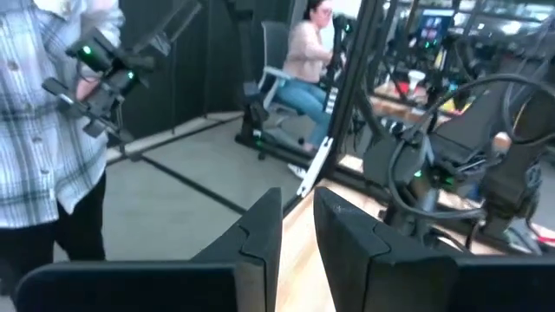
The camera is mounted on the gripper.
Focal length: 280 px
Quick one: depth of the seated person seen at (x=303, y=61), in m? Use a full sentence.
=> In this image, the depth of the seated person seen at (x=303, y=61) is roughly 1.87 metres.
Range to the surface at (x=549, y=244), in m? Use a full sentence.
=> Measured from the camera, the surface at (x=549, y=244) is 0.57 metres away.
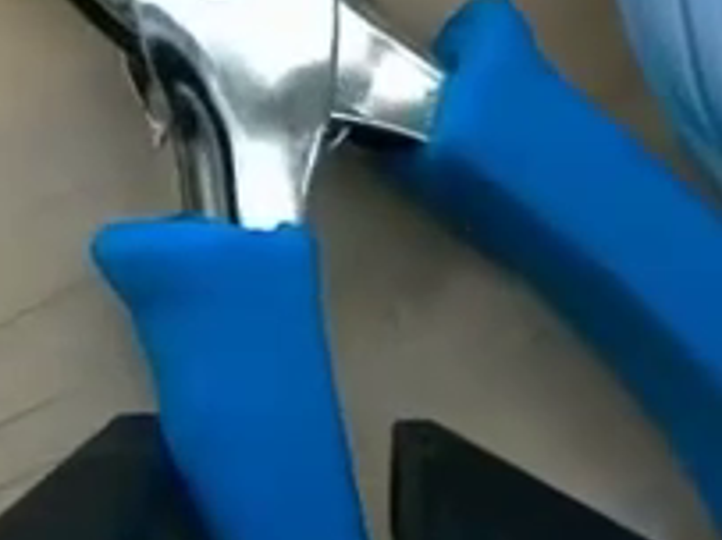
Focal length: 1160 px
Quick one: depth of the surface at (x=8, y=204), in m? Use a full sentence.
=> In this image, the depth of the surface at (x=8, y=204) is roughly 0.11 metres.
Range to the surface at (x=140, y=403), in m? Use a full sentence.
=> Measured from the camera, the surface at (x=140, y=403) is 0.11 metres away.
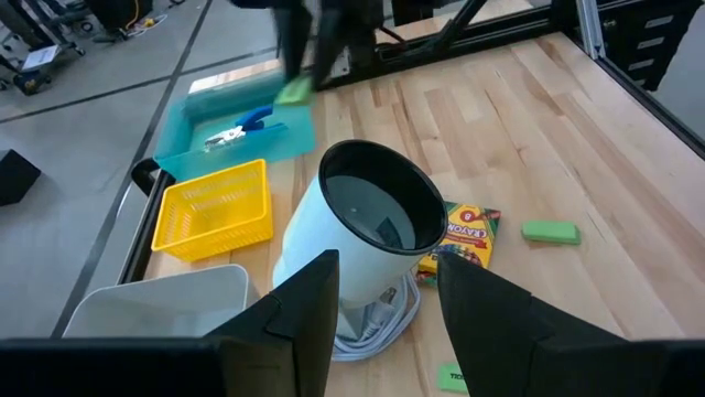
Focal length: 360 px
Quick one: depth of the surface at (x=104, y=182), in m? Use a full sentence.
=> In this image, the depth of the surface at (x=104, y=182) is roughly 2.21 metres.
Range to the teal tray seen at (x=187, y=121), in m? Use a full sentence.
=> Measured from the camera, the teal tray seen at (x=187, y=121) is 0.76 metres away.
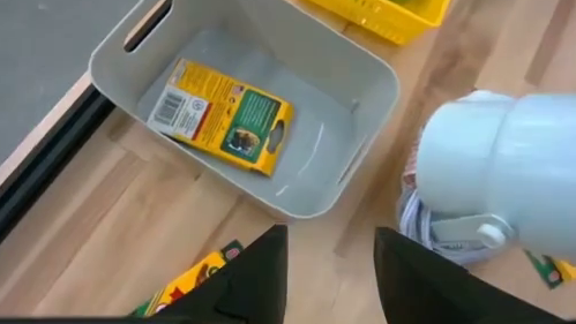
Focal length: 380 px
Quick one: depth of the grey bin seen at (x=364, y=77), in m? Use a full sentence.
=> In this image, the depth of the grey bin seen at (x=364, y=77) is roughly 0.31 metres.
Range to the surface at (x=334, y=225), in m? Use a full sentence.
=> Measured from the camera, the surface at (x=334, y=225) is 0.33 metres away.
